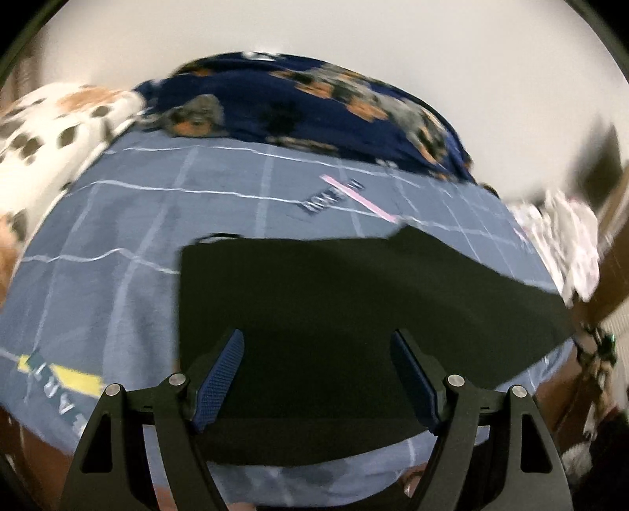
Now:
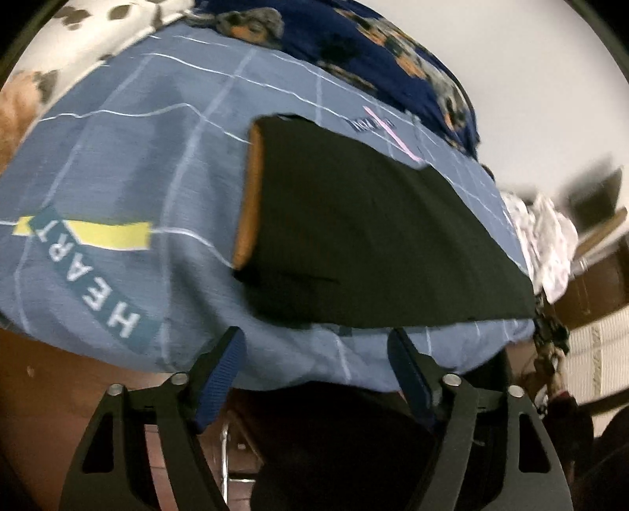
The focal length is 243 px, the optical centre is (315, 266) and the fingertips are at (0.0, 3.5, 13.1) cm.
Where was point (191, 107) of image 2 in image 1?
[121, 252]
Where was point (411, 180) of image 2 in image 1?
[374, 260]
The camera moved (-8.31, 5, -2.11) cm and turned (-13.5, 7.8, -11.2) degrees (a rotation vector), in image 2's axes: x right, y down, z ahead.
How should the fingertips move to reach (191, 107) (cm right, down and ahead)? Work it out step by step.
Match in image 1: (121, 252)
Lens distortion: too large to triangulate
Depth by eye ≈ 15.6 cm
Right of the camera ≈ -10.7 cm
Down from the camera ≈ -13.7 cm
Offset = (right, down, depth) - fingertips = (-10.7, -13.7, 15.6) - (0.0, 3.5, 13.1) = (-10.7, -17.2, 2.5) cm
Between the fingers? no
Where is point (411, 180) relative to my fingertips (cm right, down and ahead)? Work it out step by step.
Match in image 1: (374, 260)
Lens distortion: too large to triangulate
Depth by eye ≈ 28.2 cm
Right of the camera ≈ 12.4 cm
Down from the camera ≈ -11.1 cm
Offset = (right, down, depth) - fingertips = (12.4, -11.1, 28.2) - (0.0, 3.5, 13.1) = (12.4, -14.6, 15.1) cm
Between the fingers? no
